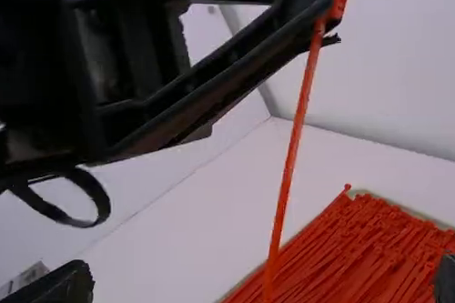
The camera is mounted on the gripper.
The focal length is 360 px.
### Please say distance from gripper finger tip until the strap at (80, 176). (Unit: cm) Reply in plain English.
Right now, the strap at (80, 176) is 7.5 cm from the gripper tips.

